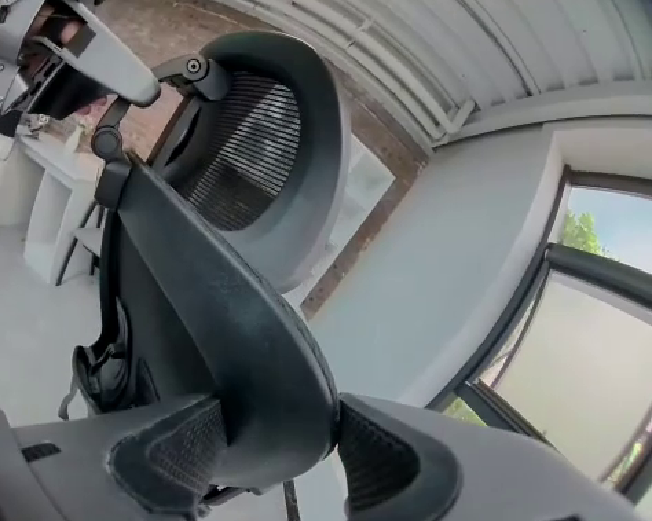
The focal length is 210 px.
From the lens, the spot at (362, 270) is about 1.73 metres away.
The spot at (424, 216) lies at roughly 1.53 metres from the camera.
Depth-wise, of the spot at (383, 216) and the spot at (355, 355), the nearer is the spot at (355, 355).
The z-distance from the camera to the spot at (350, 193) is 1.46 metres.
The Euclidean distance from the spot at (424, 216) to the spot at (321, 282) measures 0.97 metres.
